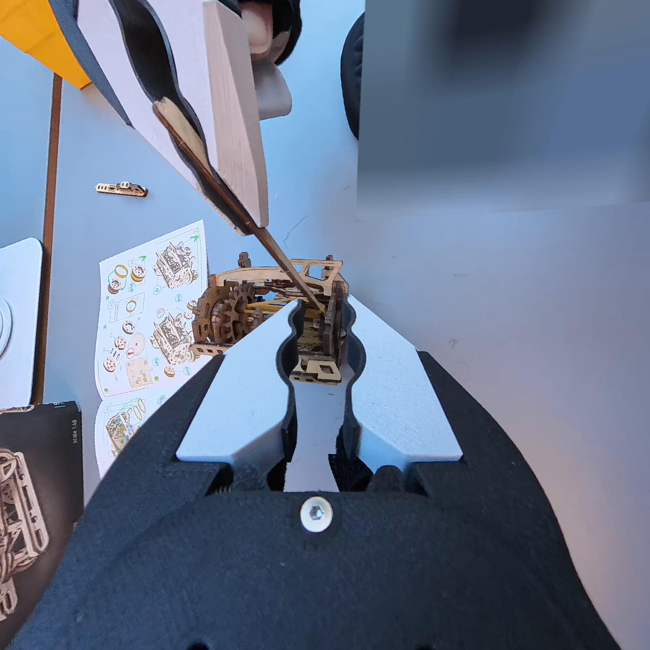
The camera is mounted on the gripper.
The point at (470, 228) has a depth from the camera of 19 centimeters.
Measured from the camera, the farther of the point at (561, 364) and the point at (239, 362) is the point at (561, 364).
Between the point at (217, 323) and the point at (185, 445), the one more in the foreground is the point at (185, 445).
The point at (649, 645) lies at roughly 13 centimeters from the camera.
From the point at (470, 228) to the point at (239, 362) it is 18 centimeters.
